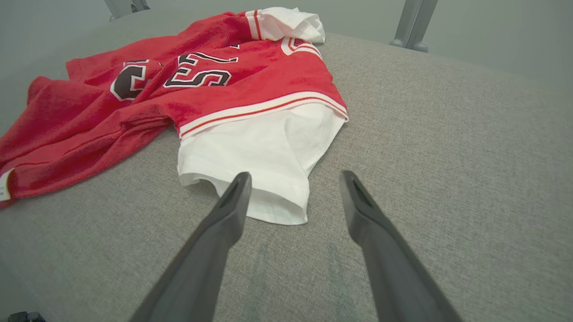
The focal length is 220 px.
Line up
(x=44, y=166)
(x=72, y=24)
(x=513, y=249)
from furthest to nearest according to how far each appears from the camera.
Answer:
(x=72, y=24) > (x=44, y=166) > (x=513, y=249)

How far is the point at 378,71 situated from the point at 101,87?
1.047ft

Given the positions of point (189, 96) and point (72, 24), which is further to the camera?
point (72, 24)

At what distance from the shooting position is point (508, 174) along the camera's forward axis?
0.183 m

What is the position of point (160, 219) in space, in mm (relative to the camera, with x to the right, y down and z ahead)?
(-103, 48, 180)

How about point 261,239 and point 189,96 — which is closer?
point 261,239

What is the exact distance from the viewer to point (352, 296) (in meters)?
0.144

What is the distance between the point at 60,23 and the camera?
660 mm

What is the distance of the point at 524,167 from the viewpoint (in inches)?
7.37

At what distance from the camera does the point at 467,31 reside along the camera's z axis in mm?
488

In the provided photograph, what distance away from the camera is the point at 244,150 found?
16.9 centimetres

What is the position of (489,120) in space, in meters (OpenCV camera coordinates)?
(0.206, -0.041, 0.220)

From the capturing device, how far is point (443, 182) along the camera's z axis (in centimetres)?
18.3

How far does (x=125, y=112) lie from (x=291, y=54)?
186 mm

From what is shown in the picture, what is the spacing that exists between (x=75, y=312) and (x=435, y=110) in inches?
14.07

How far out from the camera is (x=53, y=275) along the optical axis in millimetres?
162

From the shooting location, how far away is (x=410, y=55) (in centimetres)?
29.7

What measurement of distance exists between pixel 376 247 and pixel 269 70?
8.45 inches

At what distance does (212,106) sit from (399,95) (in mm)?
201

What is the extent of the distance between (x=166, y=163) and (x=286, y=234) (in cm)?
13.2

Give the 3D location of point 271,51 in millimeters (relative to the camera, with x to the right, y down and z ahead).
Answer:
(-19, -140, 286)

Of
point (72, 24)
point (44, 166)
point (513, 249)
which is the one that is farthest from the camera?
point (72, 24)

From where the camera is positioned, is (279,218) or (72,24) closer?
(279,218)
